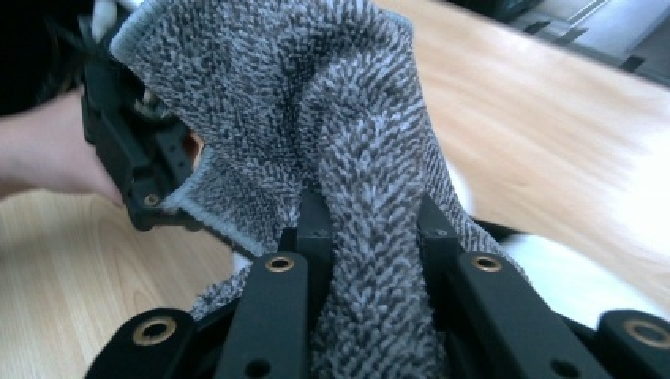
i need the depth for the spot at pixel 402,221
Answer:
7.9 centimeters or so.
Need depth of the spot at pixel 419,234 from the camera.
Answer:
8.0 centimeters or so.
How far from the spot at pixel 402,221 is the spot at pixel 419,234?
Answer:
Looks like 0.5 centimeters.
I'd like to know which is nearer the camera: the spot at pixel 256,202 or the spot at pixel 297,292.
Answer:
The spot at pixel 297,292, it seems.
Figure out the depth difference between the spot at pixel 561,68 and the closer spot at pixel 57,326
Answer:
That's about 10.3 centimeters.
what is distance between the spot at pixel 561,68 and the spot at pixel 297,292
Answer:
Around 40.6 centimeters.
